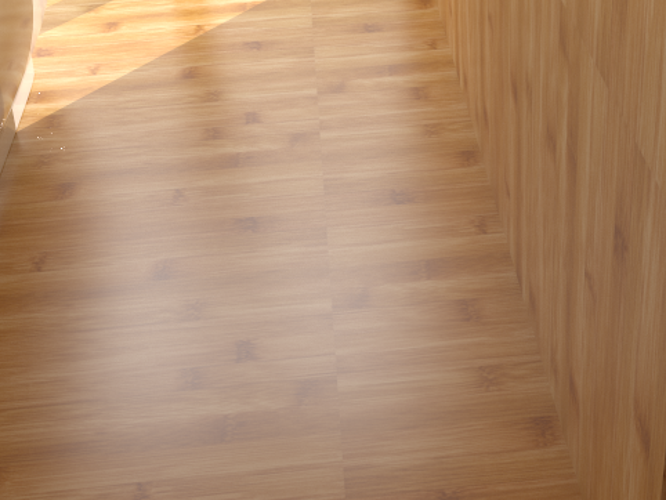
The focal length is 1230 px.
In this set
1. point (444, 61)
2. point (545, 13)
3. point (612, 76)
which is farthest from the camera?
point (444, 61)

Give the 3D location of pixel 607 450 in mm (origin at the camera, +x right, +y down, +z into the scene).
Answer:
(344, 251, 1531)

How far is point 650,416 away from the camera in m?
1.29

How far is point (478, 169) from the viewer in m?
2.50

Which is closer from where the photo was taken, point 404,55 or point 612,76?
point 612,76

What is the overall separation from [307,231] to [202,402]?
0.50m

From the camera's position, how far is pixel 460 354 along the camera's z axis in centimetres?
201

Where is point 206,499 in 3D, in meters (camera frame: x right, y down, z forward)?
(-0.18, 0.36, 1.79)

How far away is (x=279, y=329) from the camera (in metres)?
2.11

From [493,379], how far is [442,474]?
8.9 inches

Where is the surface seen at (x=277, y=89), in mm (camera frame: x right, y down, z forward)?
(-131, -378, 2868)

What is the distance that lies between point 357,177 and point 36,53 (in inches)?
42.1

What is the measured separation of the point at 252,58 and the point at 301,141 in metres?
0.46

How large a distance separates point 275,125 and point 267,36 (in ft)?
1.59

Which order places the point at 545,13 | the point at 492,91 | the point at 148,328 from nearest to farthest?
the point at 545,13, the point at 148,328, the point at 492,91

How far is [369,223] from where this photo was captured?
2363 mm

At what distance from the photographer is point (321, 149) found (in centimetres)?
261

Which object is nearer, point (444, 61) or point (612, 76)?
point (612, 76)

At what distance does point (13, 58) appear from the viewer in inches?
98.4

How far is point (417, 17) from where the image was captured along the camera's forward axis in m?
3.16

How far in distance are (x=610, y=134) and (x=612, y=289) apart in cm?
19

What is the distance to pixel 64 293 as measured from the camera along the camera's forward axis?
2242mm

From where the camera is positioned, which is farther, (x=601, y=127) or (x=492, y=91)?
(x=492, y=91)
